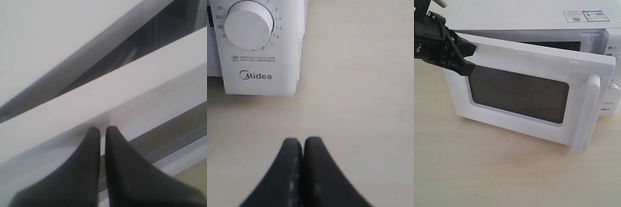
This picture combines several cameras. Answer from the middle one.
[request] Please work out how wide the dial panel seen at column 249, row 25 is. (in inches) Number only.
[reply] 1.7
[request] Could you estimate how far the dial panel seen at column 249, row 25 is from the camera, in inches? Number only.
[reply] 12.7
